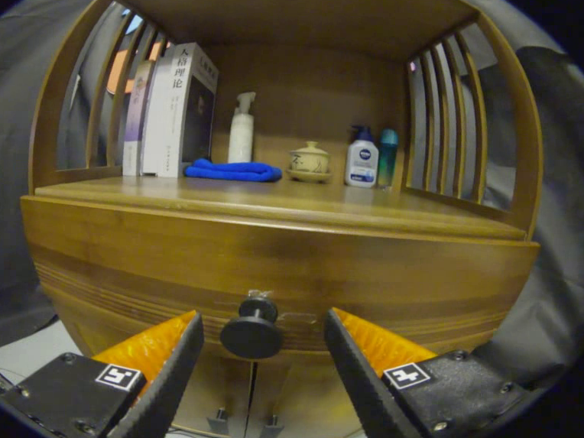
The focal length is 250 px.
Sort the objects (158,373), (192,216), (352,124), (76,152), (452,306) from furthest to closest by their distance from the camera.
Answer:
(76,152)
(352,124)
(452,306)
(192,216)
(158,373)

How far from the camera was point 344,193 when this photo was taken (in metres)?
0.31

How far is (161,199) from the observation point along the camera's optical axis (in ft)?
0.51

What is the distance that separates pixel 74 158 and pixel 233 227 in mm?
1040

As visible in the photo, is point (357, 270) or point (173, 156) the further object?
point (173, 156)

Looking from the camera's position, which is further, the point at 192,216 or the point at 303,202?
the point at 303,202

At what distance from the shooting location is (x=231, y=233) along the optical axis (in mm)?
154

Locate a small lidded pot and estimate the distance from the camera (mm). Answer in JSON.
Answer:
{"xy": [309, 160], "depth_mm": 414}

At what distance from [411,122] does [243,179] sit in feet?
1.25

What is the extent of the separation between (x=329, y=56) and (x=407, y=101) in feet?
0.67

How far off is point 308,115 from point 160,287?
0.45 metres

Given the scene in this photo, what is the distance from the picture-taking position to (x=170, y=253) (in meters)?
0.16

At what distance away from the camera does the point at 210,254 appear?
0.16m

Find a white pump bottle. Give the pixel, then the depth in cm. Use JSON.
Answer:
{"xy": [241, 129], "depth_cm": 42.8}

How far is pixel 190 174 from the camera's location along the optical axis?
348mm

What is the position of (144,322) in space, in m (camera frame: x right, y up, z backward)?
(-0.127, -0.106, -0.171)

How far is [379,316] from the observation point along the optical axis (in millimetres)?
171

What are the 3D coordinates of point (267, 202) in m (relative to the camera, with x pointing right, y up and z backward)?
(-0.018, 0.014, -0.179)

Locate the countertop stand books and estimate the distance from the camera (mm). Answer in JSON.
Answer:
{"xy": [173, 112], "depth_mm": 306}

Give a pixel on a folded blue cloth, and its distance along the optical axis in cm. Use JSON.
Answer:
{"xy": [233, 170], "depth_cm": 35.2}

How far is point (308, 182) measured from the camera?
428 millimetres
